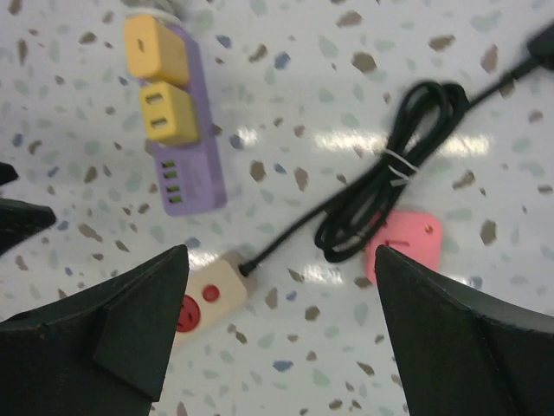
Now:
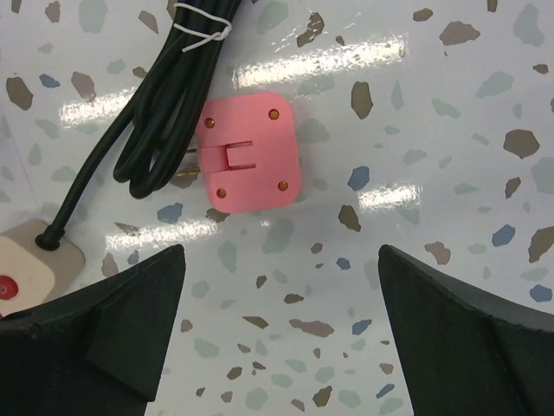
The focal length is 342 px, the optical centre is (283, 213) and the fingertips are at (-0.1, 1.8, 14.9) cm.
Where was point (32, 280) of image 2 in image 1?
[231, 293]
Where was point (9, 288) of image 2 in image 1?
[215, 294]
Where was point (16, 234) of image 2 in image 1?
[229, 260]
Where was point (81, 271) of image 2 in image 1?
[252, 295]
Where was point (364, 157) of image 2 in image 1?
[481, 271]
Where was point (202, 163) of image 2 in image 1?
[369, 247]
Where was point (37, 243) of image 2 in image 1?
[239, 269]
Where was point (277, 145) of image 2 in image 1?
[425, 249]
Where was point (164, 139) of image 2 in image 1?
[352, 226]
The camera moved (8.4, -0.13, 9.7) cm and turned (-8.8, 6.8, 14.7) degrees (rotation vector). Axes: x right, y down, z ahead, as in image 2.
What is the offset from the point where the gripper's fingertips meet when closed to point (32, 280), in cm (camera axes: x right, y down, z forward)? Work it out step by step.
Same point in image 1: (231, 293)
Lens distortion: small
Without the rotation = (231, 293) rotated by (8.8, -6.8, -14.7) degrees = (206, 256)
Disparity in x = 206 - 32 = 174 px
Pixels from centre = 206 - 283 = -77 px
Depth = (focal length · move right - pixels from centre · move ahead) / disparity = (342 · 8.4 - (-77) · 9.7) / 174 = (2872.8 - (-746.9)) / 174 = 3619.7 / 174 = 20.8 cm
Right of the camera ≈ -15.5 cm
Down from the camera ≈ 4.1 cm
From the fingertips = (right, down, depth) - fingertips = (-15.5, 4.1, 20.8) - (-0.1, 1.8, 14.9) = (-15.4, 2.3, 5.9) cm
If I closed now, would that point be between the fingertips? no
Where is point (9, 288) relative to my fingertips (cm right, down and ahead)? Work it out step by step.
Same point in image 1: (215, 294)
Lens distortion: small
Without the rotation = (215, 294) rotated by (8.8, -6.8, -14.7) degrees = (191, 262)
Disparity in x = 191 - 9 = 182 px
Pixels from centre = 191 - 283 = -92 px
Depth = (focal length · move right - pixels from centre · move ahead) / disparity = (342 · 8.4 - (-92) · 9.7) / 182 = (2872.8 - (-892.4)) / 182 = 3765.2 / 182 = 20.7 cm
Right of the camera ≈ -16.9 cm
Down from the camera ≈ 4.6 cm
From the fingertips = (right, down, depth) - fingertips = (-16.9, 4.6, 20.7) - (-0.1, 1.8, 14.9) = (-16.8, 2.8, 5.8) cm
If I closed now, would that point be between the fingertips? no
